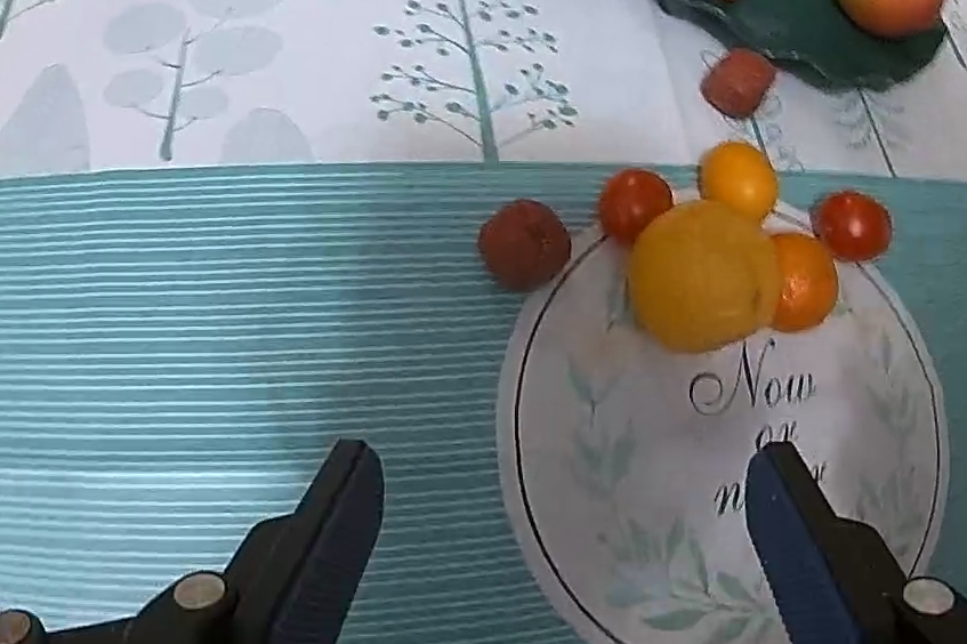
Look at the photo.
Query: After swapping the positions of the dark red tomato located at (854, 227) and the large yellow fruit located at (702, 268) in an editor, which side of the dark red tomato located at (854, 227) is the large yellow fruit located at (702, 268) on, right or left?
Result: right
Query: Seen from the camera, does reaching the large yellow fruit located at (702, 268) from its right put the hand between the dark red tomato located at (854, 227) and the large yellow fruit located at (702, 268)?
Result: yes
